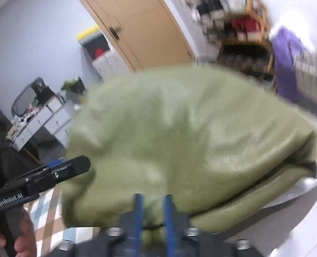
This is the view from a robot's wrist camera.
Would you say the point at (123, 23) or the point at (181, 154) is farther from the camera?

the point at (123, 23)

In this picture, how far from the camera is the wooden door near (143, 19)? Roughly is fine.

around 1.8m

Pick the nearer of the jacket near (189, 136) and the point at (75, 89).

the jacket near (189, 136)

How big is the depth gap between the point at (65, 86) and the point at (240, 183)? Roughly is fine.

around 1.6m

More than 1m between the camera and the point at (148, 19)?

yes

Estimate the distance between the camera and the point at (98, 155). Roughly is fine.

around 0.2m

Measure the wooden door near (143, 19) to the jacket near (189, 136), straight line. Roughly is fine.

around 2.2m

